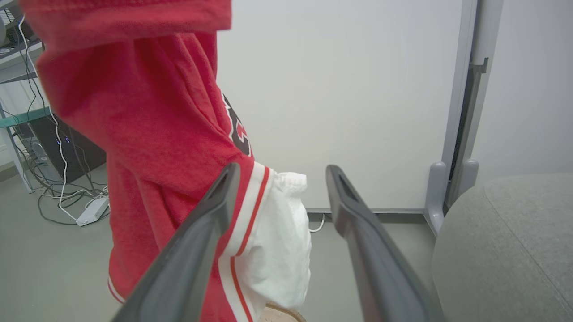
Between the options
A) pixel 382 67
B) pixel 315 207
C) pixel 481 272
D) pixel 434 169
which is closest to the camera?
pixel 481 272

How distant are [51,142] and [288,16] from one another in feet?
5.86

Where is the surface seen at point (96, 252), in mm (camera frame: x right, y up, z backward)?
(-732, -361, -826)

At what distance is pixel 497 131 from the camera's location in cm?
53.4

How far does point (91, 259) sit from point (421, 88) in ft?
4.01

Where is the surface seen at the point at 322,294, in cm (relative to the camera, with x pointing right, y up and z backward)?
(9.9, -35.1, -56.0)

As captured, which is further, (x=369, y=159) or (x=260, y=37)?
(x=369, y=159)

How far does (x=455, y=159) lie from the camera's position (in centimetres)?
59.6

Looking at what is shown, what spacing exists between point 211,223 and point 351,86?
1.819ft

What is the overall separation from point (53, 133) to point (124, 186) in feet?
6.31

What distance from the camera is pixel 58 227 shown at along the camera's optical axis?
1.00 metres

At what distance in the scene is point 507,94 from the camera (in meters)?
0.49

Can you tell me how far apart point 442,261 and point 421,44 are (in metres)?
0.46

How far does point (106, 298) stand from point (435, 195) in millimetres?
1031

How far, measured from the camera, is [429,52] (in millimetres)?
484

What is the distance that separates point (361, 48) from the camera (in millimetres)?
509

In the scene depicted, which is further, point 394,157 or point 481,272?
point 394,157

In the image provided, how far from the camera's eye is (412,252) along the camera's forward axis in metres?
0.63

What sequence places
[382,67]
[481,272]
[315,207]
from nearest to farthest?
1. [481,272]
2. [382,67]
3. [315,207]

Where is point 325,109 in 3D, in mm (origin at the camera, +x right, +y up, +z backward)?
(110, 135, -591)

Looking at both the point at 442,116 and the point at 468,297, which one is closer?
the point at 468,297

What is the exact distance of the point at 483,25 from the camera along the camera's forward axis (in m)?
0.44

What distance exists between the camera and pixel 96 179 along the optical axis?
150.5cm
